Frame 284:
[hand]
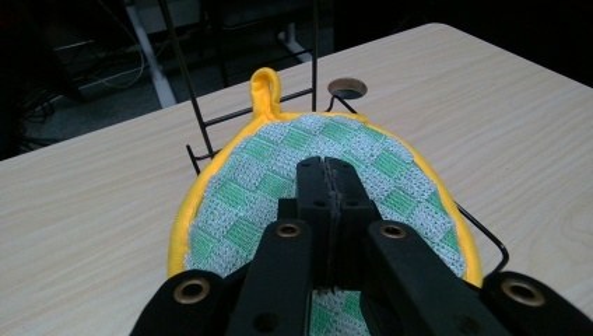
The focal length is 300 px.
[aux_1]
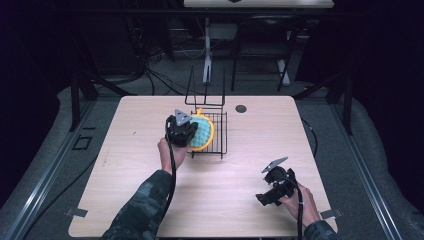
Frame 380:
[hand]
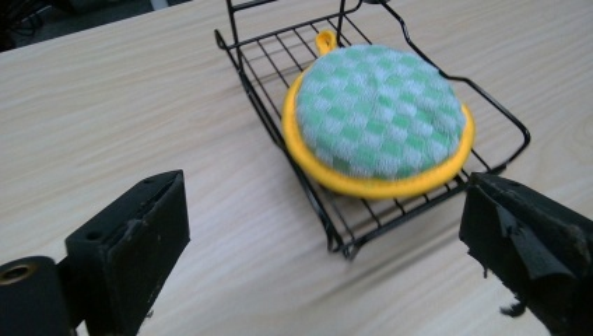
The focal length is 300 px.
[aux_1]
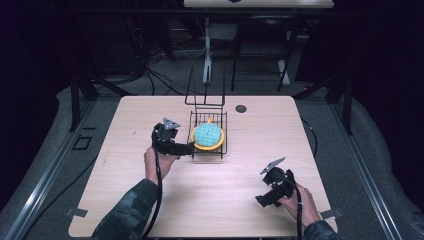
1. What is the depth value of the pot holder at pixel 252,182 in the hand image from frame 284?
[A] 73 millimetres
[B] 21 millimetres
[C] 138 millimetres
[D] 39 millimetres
[C]
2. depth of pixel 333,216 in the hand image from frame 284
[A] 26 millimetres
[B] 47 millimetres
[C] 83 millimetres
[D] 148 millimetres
[C]
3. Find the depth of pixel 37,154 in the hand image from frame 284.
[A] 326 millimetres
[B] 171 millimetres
[A]
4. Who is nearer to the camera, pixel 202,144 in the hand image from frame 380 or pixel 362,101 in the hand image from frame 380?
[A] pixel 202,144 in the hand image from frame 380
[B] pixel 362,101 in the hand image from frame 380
[B]
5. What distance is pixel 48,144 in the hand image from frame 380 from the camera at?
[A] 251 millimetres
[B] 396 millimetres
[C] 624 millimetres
[A]
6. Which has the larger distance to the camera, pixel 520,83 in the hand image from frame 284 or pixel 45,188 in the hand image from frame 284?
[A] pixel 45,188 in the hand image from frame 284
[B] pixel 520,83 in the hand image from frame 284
[B]
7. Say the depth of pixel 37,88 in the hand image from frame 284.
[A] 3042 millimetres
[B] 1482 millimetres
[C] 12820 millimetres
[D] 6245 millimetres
[B]
